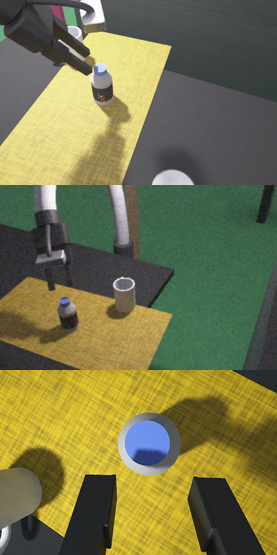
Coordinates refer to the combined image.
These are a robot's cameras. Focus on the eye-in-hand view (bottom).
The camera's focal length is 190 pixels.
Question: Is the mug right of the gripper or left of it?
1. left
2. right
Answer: 1

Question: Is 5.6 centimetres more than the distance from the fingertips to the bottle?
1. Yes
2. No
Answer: 1

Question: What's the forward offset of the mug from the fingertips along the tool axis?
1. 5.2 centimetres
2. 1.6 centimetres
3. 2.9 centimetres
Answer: 1

